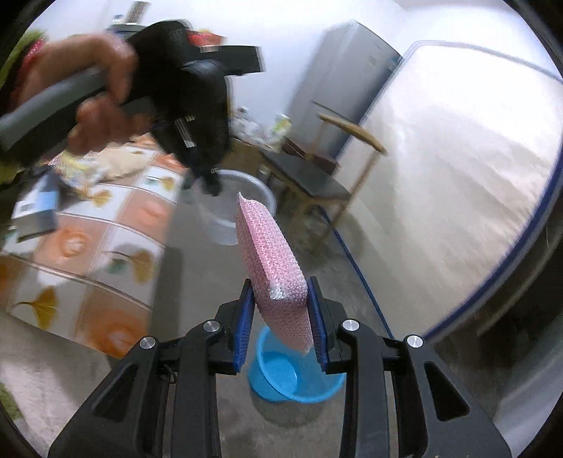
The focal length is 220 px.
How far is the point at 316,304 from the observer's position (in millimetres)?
100

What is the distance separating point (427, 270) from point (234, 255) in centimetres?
92.9

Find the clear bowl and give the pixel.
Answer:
[232, 208]

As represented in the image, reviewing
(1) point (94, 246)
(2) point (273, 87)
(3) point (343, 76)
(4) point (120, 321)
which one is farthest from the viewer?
(2) point (273, 87)

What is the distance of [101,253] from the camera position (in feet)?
0.598

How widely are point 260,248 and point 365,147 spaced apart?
5.328 feet

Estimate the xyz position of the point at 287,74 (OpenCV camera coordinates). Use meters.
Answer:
(0.084, -1.637, 1.808)

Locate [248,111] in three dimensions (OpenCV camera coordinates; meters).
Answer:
(-0.318, -1.278, 2.017)

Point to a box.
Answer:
(39, 208)

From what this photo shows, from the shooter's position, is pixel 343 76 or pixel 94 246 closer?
pixel 94 246

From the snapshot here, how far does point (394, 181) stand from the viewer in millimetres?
1155

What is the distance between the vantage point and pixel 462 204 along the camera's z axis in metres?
0.751

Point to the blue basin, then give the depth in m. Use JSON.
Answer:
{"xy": [281, 376], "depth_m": 0.598}

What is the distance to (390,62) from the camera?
4.180 feet

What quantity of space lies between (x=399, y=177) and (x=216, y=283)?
45.05 inches

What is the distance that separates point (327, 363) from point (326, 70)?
192.1 centimetres

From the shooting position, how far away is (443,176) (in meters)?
0.870

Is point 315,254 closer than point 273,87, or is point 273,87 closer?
point 315,254

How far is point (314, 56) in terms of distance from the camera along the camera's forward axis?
164.0 centimetres

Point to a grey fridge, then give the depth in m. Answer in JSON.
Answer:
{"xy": [344, 81], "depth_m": 1.404}

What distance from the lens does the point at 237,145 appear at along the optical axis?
4.776ft
